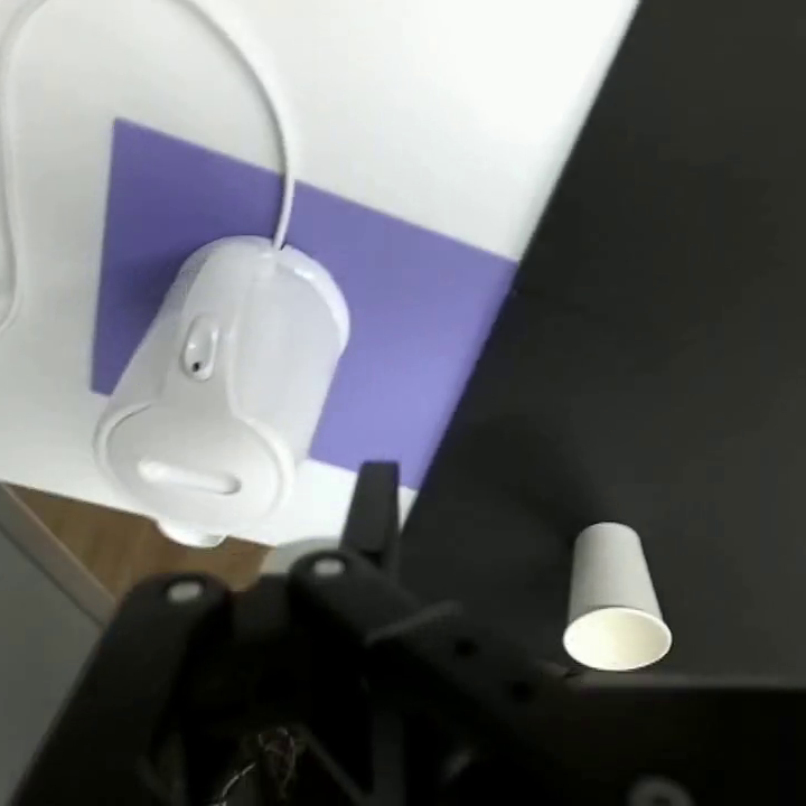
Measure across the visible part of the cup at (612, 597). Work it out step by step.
Physical size ≈ 7.8 cm
Edges: (566, 613), (652, 584)
Apparent size = √((652 - 566)² + (613 - 584)²) = 91 px
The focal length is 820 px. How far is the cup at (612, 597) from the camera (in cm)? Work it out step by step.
Depth = focal length · physical size / apparent size = 820 · 7.8 / 91 = 70.3 cm
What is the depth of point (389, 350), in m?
0.655
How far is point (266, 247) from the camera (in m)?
0.584
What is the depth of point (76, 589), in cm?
207.8
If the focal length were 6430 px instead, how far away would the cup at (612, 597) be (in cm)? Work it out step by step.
Depth = focal length · physical size / apparent size = 6430 · 7.8 / 91 = 551.1 cm
